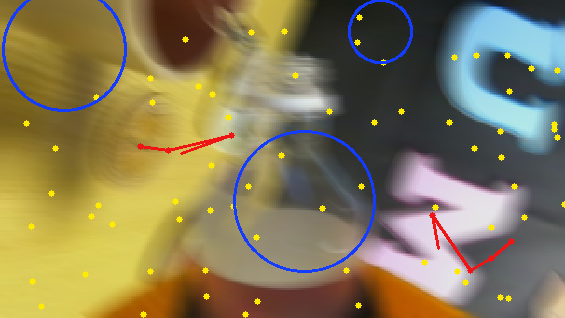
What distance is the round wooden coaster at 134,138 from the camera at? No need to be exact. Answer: 245 millimeters
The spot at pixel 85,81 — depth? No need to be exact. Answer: 184 millimeters
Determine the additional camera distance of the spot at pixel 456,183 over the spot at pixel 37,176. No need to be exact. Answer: 480 millimeters
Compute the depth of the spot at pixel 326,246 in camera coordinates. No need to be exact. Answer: 101 millimeters
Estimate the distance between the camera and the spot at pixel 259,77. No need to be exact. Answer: 98 millimeters
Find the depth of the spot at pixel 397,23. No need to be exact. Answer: 634 millimeters
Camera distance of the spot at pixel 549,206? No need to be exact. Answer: 635 millimeters
